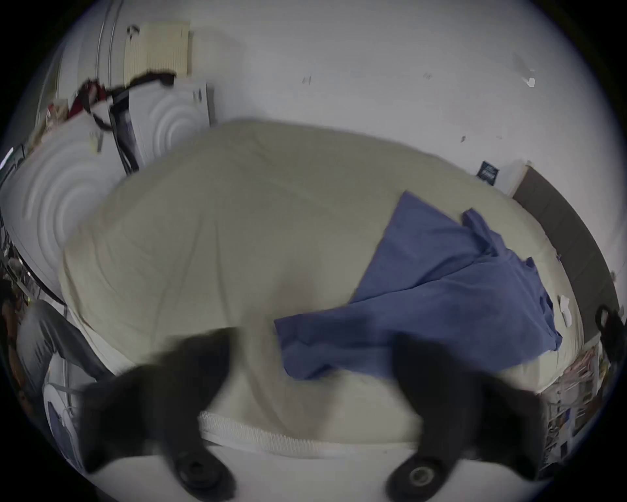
Question: How far would I have to move to get from the spot at (238, 237) to the spot at (198, 330) in a straight line, in centimetres? Answer in JSON.
Answer: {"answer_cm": 14.0}

Question: How far would I have to move to get from the spot at (156, 228) to the spot at (281, 216) in a straight line, in centimetres? Answer in JSON.
Answer: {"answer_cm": 22.9}

Question: How far would I have to move to get from the spot at (309, 411) to the spot at (454, 219) in a straight line, in centimetres? Answer in JSON.
Answer: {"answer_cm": 47.7}

Question: Find the depth of the spot at (454, 219). [centimetres] Answer in JSON.
Answer: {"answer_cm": 36.6}

Question: From where the camera is, is the spot at (198, 330) the more distant one compared to the spot at (238, 237)? Answer in JSON.
Answer: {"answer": false}

